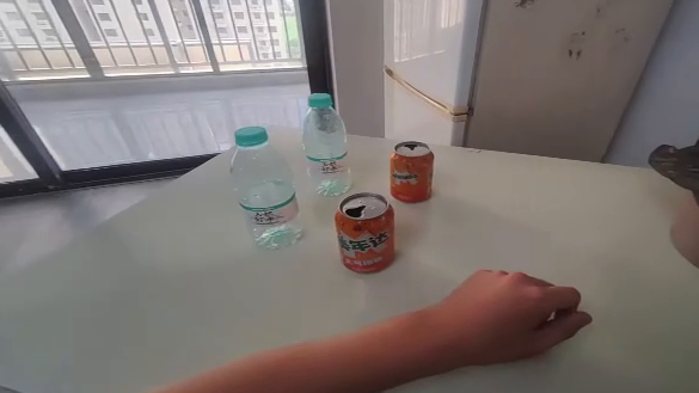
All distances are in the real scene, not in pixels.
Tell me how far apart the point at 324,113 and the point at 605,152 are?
3.184 feet

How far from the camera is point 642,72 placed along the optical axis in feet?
2.497

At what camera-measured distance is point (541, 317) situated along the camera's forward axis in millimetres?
327

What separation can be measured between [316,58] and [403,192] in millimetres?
1352

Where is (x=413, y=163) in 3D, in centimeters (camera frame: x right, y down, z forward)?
(9.1, -6.4, 52.6)

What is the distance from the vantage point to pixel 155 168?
1624 millimetres

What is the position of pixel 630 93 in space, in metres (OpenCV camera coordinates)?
(0.750, -0.351, 0.823)

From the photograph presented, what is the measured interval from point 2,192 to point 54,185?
0.220 metres

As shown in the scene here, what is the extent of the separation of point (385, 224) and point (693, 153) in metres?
0.377

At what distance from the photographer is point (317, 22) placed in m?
1.447

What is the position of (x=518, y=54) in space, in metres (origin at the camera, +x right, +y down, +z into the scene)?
(0.347, -0.387, 0.660)

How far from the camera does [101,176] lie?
1749 millimetres

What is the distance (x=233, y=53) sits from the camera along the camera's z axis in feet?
9.764

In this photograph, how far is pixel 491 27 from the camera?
0.605m

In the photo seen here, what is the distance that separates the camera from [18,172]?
4.882m

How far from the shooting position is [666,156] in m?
0.419
